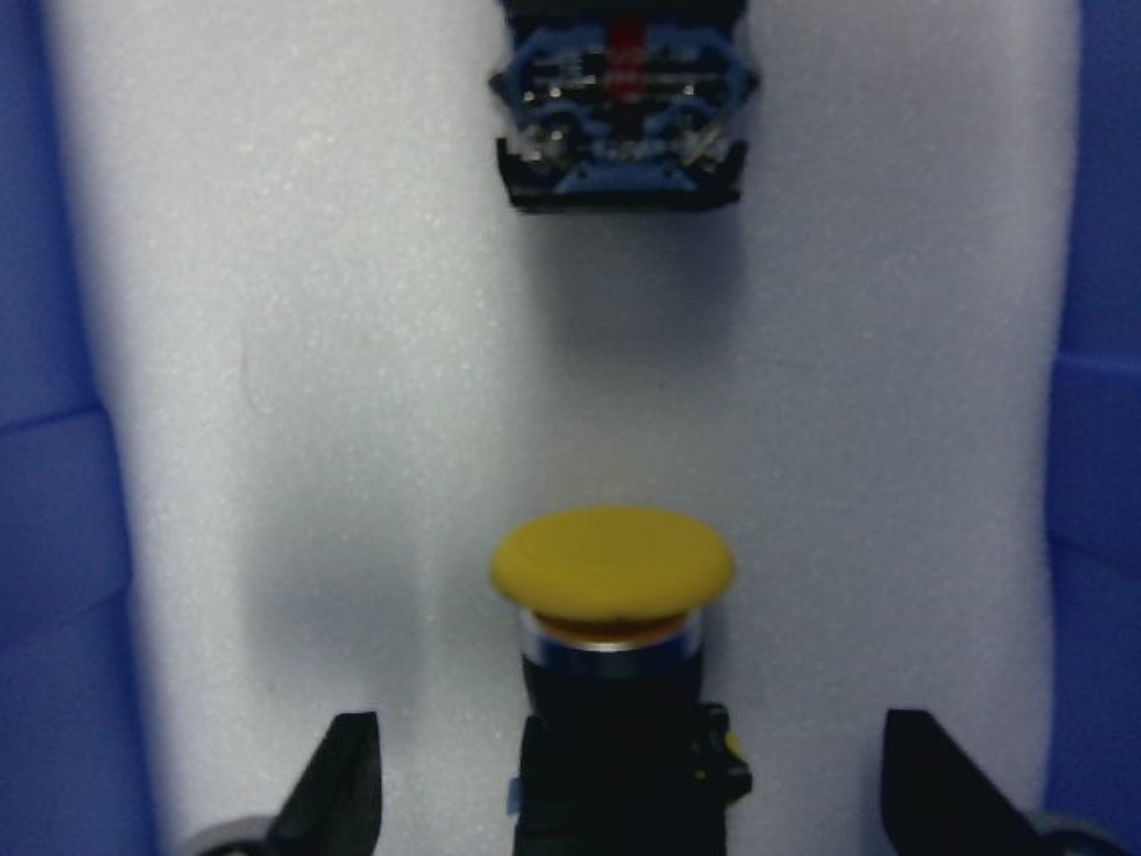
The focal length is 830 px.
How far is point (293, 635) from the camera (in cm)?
15.5
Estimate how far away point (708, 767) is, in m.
0.132
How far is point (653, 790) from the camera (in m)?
0.128
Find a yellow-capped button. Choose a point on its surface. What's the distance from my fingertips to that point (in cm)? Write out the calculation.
Where the fingertips would meet: pixel (639, 728), depth ≈ 16.0 cm
Yellow-capped button: pixel (592, 566), depth ≈ 13.1 cm
Forward = object depth - fingertip depth = 13.1 - 16.0 = -2.9 cm
Right of the fingertips ≈ -1.0 cm
Down from the fingertips ≈ -3.6 cm
Straight-line distance = √(forward² + right² + down²) = √((-2.9)² + (-1.0)² + (-3.6)²) = 4.7 cm
